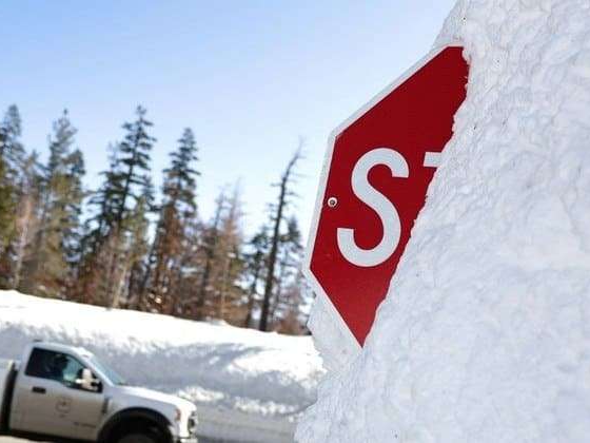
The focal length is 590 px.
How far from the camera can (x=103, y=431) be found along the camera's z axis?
27.5 ft

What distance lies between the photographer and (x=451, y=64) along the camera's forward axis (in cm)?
187

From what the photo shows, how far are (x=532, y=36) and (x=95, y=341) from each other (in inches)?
710

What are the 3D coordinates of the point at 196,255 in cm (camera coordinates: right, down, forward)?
(-727, 253, 4345)

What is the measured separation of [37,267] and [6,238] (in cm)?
1199

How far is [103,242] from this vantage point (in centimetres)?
3794

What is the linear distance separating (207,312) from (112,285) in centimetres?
791

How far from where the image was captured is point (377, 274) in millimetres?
1800

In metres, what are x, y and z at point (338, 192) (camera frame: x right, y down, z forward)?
(0.14, -0.09, 1.88)

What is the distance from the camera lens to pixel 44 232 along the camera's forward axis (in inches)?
1549

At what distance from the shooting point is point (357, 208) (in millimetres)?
1856

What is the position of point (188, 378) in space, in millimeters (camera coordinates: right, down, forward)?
(-3021, 4418, 16628)

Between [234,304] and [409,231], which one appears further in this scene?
[234,304]

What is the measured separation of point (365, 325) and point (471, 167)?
1.91 ft

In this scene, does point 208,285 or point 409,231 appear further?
point 208,285

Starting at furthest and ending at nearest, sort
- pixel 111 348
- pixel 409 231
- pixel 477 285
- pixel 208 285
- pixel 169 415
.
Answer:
pixel 208 285, pixel 111 348, pixel 169 415, pixel 409 231, pixel 477 285

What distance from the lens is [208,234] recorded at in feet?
142

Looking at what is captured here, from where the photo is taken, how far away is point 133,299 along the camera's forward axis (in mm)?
38632

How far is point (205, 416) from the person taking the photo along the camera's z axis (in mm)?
13468

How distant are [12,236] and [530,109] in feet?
97.1

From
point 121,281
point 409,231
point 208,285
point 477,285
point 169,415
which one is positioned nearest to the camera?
point 477,285

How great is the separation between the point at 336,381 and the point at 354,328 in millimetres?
171

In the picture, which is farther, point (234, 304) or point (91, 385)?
point (234, 304)
